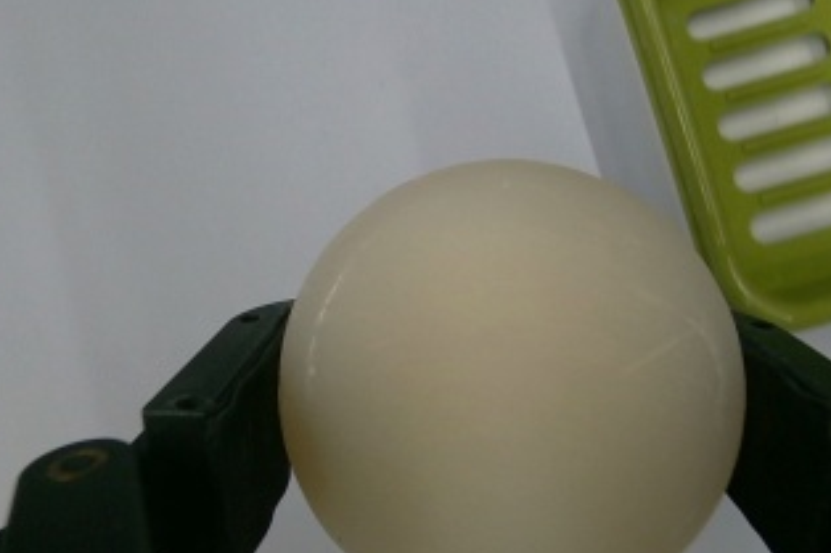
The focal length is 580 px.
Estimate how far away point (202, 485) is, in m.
0.066
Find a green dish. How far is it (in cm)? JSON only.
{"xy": [824, 75], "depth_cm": 18.3}
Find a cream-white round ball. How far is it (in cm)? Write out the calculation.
Position in the image: (512, 371)
Edge pixels: (281, 386), (742, 386)
Size in the image = 742 − 281 = 461 px
Real size ≈ 6.3 cm
Depth = focal length × real size ÷ size in the image = 580 × 6.3 ÷ 461 = 7.9 cm
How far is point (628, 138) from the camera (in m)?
0.192
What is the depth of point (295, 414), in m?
0.078
